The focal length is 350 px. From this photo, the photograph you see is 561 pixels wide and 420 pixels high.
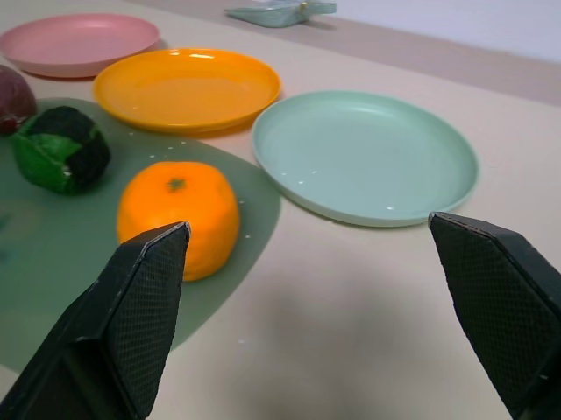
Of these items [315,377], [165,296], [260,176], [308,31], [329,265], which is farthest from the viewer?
[308,31]

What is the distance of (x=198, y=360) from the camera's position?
0.581 feet

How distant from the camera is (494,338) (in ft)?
0.24

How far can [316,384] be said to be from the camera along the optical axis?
17.2 cm

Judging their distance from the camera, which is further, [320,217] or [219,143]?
[219,143]

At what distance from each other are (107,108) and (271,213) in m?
0.20

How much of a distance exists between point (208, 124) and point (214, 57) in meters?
0.18

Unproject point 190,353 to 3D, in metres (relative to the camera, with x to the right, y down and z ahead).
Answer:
(-0.044, 0.075, 0.179)

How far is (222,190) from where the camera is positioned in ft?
0.62

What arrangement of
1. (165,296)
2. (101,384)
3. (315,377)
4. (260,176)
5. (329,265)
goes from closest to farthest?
(101,384), (165,296), (315,377), (329,265), (260,176)

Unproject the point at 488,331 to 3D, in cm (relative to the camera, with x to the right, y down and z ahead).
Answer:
(4.6, 2.7, 7.5)

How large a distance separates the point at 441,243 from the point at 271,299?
129mm

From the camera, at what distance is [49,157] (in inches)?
8.85

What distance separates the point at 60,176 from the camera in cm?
23.0

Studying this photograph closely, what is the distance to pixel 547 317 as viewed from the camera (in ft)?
0.20

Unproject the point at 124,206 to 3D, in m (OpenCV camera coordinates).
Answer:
(-0.082, -0.001, 0.187)

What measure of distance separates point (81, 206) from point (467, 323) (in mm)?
255

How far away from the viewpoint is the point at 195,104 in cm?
37.1

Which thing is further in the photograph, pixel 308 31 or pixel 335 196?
pixel 308 31

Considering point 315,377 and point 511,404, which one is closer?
point 511,404

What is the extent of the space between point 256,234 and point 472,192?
0.541 ft

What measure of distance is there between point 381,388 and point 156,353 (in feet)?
0.45

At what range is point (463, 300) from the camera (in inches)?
3.34
